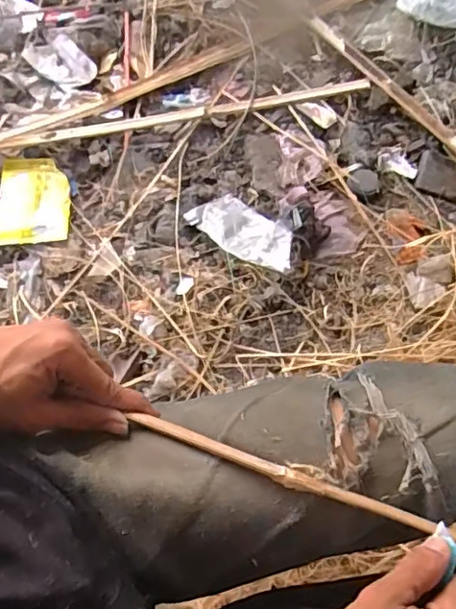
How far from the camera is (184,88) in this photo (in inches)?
35.43

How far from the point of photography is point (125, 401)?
40.4 cm

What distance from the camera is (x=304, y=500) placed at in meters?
0.393

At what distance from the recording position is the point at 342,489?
1.268 feet

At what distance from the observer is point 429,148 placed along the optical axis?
829mm

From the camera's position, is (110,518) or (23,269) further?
(23,269)

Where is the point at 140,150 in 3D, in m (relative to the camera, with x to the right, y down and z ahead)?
(-0.129, -0.227, 0.869)

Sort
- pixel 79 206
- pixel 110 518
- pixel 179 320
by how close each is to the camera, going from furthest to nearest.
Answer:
pixel 79 206, pixel 179 320, pixel 110 518

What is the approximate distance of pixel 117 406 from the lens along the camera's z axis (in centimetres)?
39.9

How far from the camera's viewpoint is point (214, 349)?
75.9 cm

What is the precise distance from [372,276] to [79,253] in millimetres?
404

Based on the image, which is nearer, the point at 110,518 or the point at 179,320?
the point at 110,518

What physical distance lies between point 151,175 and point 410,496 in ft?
2.006

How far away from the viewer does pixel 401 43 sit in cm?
92.7

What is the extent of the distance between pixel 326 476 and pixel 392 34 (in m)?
0.789

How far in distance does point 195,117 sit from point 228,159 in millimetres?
86

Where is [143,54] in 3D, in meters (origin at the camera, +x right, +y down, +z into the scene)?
(-0.131, -0.387, 0.924)

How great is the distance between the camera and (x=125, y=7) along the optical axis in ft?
3.110

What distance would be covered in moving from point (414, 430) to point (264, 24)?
0.763 m

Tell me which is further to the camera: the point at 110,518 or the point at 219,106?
the point at 219,106

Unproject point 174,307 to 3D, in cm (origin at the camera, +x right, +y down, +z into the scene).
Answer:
(-7.1, 0.6, 76.3)

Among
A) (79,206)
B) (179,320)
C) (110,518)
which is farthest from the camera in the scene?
(79,206)

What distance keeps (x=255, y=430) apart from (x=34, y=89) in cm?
72.5
